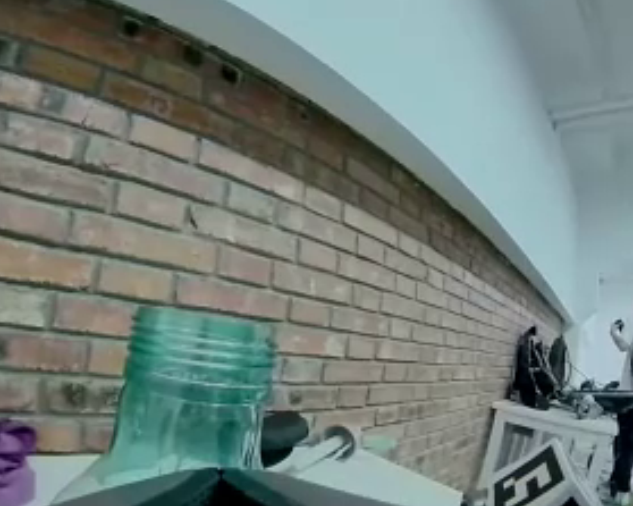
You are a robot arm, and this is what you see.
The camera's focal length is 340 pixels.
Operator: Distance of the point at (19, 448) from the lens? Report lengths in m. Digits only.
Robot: 0.255
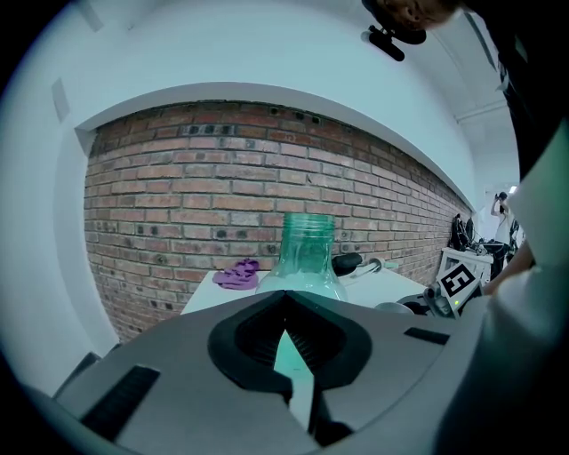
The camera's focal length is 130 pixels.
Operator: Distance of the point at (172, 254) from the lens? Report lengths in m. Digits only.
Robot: 0.438
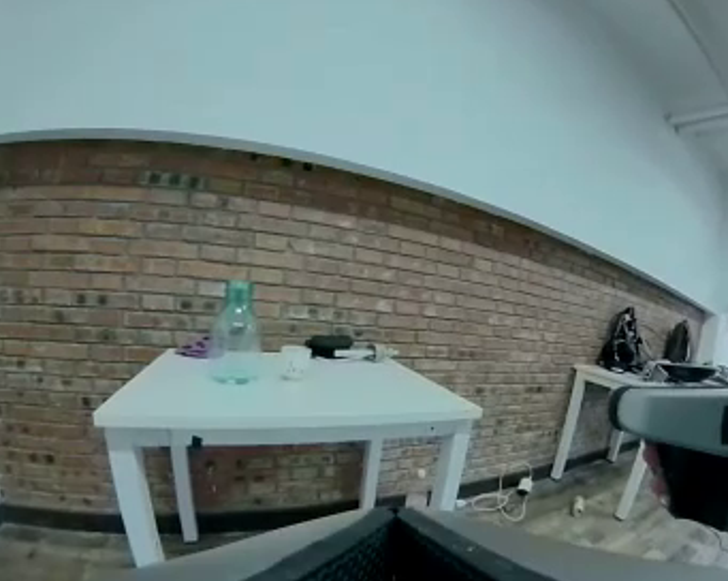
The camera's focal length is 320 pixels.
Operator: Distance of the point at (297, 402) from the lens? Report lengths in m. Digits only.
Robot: 0.640
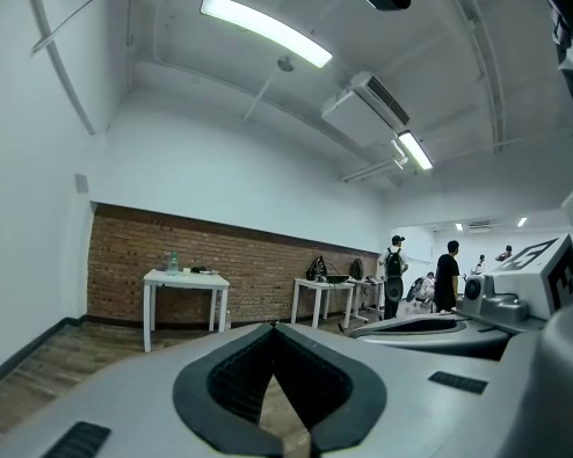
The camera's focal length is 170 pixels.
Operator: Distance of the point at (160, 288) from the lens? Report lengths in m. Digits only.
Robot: 1.703
